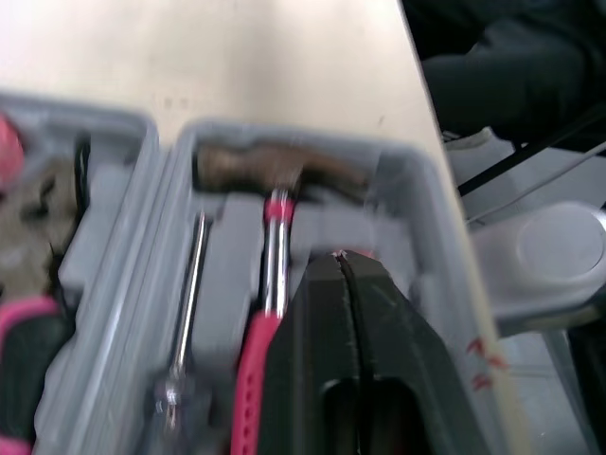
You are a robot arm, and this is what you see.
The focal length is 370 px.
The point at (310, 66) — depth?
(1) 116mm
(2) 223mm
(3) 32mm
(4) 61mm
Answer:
(2) 223mm
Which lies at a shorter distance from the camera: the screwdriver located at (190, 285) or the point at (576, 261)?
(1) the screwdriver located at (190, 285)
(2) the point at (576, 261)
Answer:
(1) the screwdriver located at (190, 285)
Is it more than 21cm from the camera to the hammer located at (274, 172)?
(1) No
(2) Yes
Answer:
(1) No
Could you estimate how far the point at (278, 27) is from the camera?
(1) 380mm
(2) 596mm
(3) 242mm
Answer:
(3) 242mm
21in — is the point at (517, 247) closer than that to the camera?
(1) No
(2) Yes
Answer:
(2) Yes
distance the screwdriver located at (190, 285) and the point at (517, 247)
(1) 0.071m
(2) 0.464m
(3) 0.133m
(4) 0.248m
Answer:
(4) 0.248m
